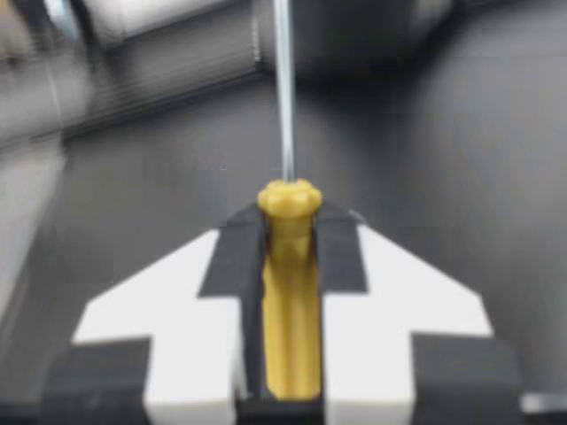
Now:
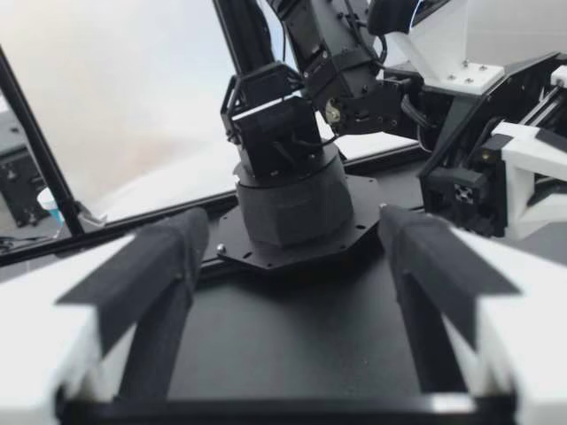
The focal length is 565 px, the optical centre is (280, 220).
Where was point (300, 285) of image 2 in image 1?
[354, 109]
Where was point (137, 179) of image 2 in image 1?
out of view
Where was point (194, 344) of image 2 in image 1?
[234, 179]
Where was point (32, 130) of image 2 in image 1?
out of view
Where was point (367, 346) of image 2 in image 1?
[438, 176]
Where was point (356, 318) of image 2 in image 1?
[423, 144]
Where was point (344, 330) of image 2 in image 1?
[409, 159]
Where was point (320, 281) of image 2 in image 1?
[377, 103]
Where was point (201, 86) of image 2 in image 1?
out of view
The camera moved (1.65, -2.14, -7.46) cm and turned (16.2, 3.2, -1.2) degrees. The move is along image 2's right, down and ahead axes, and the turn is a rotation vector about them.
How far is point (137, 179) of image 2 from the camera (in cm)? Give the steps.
In image 1: out of view, so can't triangulate
Depth by eye ≈ 83.7 cm
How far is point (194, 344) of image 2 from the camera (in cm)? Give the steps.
In image 1: (234, 179)
Lens distortion: small
With the camera's turn undone = (234, 179) rotated by (-16.2, -3.2, 1.2) degrees = (200, 340)
Parallax in x = 200 - 194 = 6 px, too small to triangulate
Depth by eye ≈ 54.3 cm
